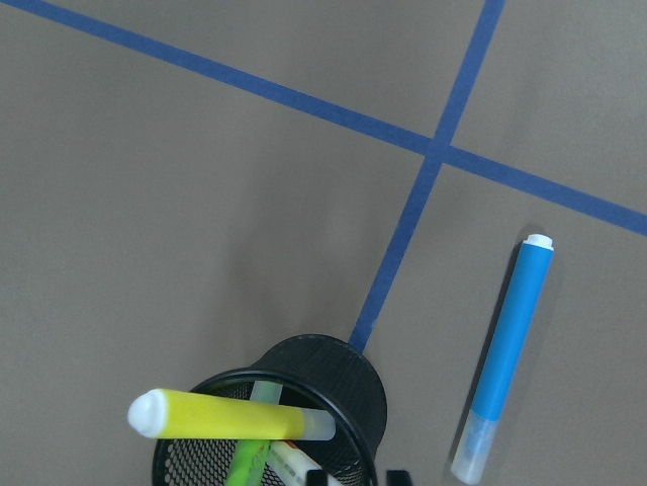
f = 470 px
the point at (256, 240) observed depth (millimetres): 277
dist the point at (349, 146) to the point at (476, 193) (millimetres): 75
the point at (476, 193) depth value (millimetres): 252
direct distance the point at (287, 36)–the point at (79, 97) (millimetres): 140
